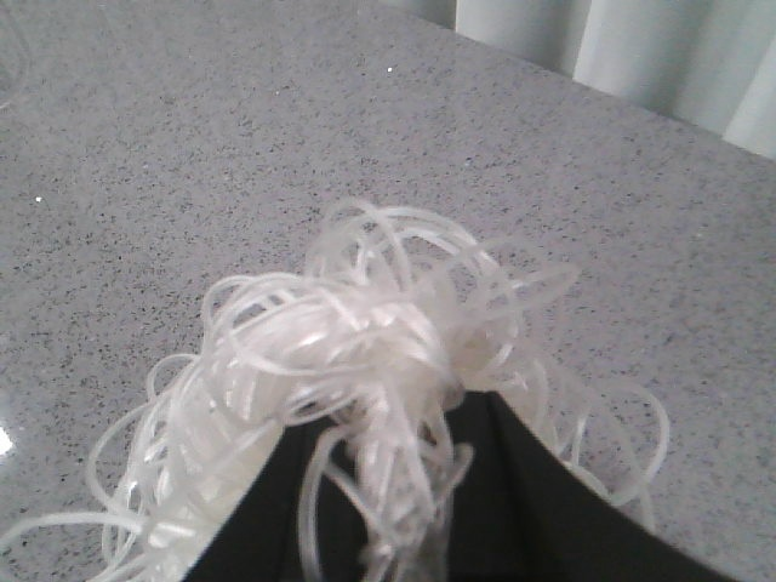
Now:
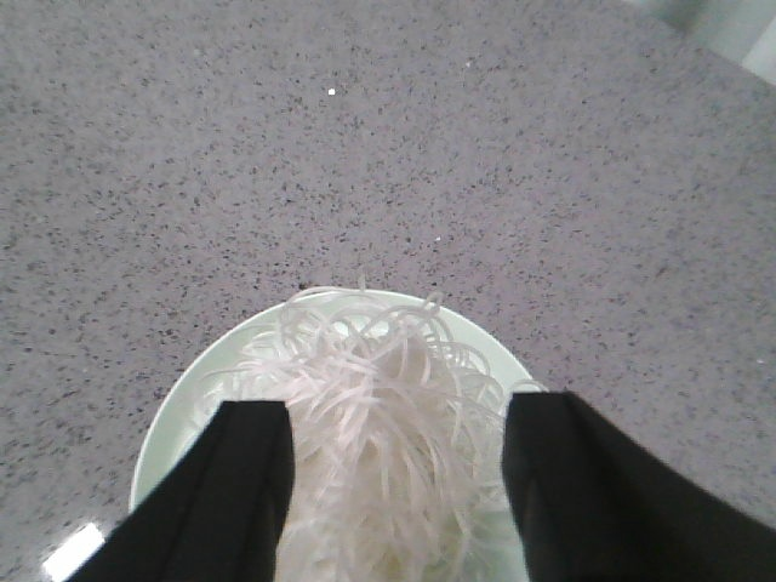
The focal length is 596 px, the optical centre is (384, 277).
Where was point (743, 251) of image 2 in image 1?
[747, 314]
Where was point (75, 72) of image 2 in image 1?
[115, 206]
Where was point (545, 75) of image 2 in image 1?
[537, 167]
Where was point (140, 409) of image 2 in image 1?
hidden
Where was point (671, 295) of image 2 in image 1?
[681, 362]
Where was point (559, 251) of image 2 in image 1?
[567, 329]
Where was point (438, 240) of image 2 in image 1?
hidden
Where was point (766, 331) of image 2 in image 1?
out of view
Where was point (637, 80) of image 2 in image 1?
[624, 163]
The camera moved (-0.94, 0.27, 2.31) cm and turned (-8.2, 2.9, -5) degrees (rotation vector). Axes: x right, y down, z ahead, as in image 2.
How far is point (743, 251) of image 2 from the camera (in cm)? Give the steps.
Same point in image 1: (747, 314)
Lens distortion: small
Without the rotation = (747, 314) rotated by (8.2, -2.9, 5) degrees = (705, 258)
Disparity in x = 705 - 743 = -38 px
Pixels from centre = 705 - 384 = 321 px
Depth = (focal length * move right - pixels from centre * move ahead) / disparity = (596 * (-0.94) - 321 * 2.31) / (-38) = (-560.24 - 741.51) / (-38) = -1301.75 / (-38) = 34.3 cm
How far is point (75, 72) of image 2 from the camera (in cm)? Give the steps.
Same point in image 1: (115, 206)
Lens distortion: small
Without the rotation = (115, 206) rotated by (8.2, -2.9, 5) degrees = (80, 88)
Disparity in y = 88 - 72 = 16 px
Pixels from centre = 88 - 277 = -189 px
Depth = (focal length * move down - pixels from centre * move ahead) / disparity = (596 * 0.27 - (-189) * 2.31) / 16 = (160.92 - (-436.59)) / 16 = 597.51 / 16 = 37.3 cm
